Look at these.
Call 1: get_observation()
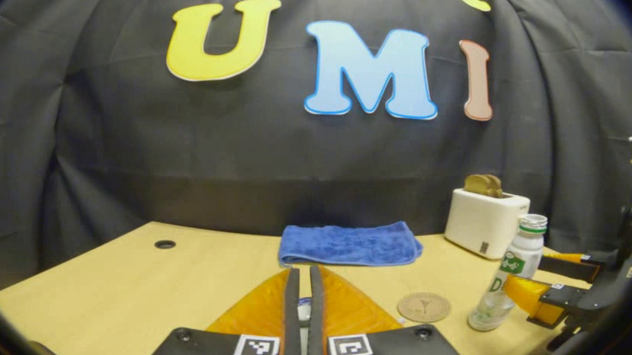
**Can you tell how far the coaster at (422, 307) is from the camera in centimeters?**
34.2cm

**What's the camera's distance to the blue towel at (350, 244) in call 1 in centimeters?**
59.7cm

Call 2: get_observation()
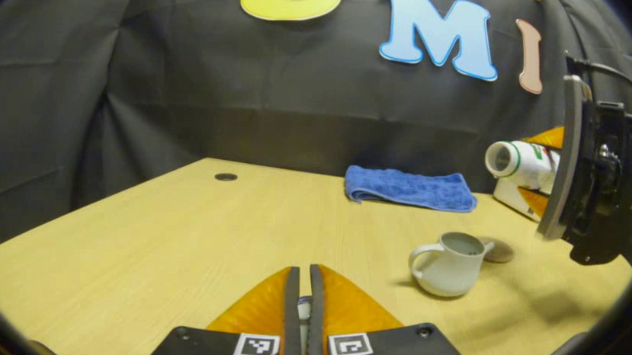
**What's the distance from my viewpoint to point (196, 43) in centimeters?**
56.1cm

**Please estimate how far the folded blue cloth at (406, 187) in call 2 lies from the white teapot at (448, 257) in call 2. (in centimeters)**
36.5cm

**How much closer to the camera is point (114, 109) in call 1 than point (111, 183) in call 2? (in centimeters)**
11.9cm

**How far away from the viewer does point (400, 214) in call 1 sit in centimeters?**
69.4cm

